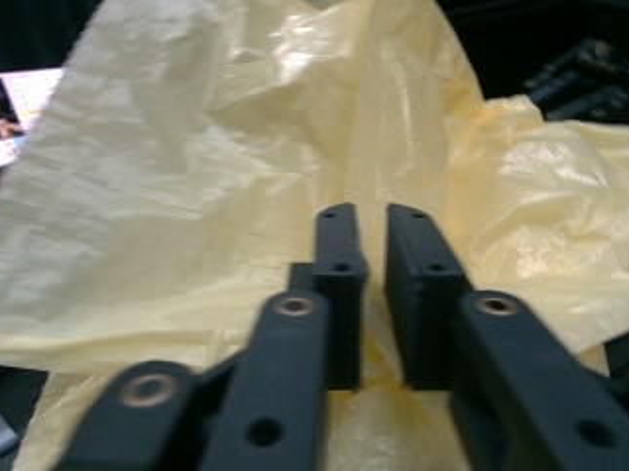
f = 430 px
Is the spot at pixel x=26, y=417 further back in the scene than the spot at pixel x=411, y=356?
yes
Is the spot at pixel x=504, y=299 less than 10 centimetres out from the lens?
yes
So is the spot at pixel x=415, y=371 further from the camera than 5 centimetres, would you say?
yes
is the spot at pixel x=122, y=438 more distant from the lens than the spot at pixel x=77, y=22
no
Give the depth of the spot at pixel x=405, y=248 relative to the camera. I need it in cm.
8.9 centimetres
